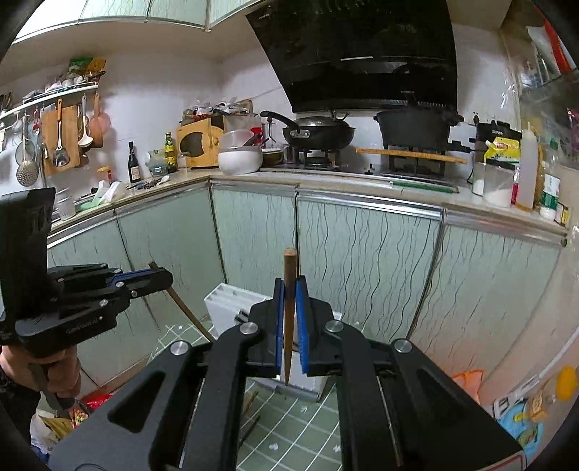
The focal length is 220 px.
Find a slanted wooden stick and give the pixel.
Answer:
(188, 312)

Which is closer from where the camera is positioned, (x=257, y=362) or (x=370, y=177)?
(x=257, y=362)

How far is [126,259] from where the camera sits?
672 mm

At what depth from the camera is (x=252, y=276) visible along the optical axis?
986 mm

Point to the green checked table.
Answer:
[296, 428]

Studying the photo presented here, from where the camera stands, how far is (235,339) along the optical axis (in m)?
0.072

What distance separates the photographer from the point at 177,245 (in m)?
0.863

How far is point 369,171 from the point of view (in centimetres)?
70.8

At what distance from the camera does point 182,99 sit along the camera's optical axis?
120.2 cm

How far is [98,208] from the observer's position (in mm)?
549

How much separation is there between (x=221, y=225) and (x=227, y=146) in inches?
14.14

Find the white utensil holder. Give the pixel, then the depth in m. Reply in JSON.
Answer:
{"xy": [228, 301], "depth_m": 0.376}

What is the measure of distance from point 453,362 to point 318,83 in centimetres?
134.9

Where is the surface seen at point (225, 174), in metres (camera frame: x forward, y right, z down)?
(0.875, -0.255, -0.235)

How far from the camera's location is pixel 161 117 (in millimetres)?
1123

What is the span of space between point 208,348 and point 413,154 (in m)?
0.743

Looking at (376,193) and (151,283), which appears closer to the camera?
(151,283)

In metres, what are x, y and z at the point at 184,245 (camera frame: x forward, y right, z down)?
(0.893, -0.447, 0.059)

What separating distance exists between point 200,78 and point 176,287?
1.423m

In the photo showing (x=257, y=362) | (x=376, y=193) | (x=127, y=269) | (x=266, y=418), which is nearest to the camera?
(x=257, y=362)
